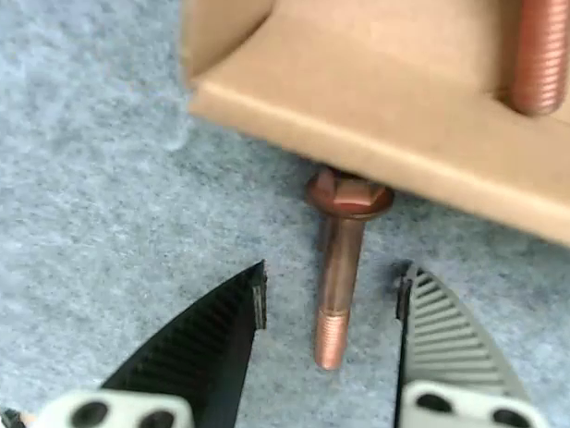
Which is at less depth: the surface at column 431, row 319 or the surface at column 443, row 271?
(A) the surface at column 443, row 271
(B) the surface at column 431, row 319
B
I'd like the distance from the camera to the surface at column 323, row 179.
(A) 103 millimeters
(B) 184 millimeters
A
Looking at this photo, what's the depth of the surface at column 395, row 178?
(A) 26 millimeters
(B) 51 millimeters
B
How far from the surface at column 95, row 26 is the surface at column 443, row 271?
(A) 113 millimeters
(B) 171 millimeters
A
Given the surface at column 436, row 50 and the surface at column 232, row 189, return the one closer to the camera.
(A) the surface at column 436, row 50
(B) the surface at column 232, row 189
A
How far does the surface at column 95, row 26 lie from the point of view of this shot?
(A) 32 millimeters
(B) 56 millimeters
(C) 100 millimeters
(D) 178 millimeters
C
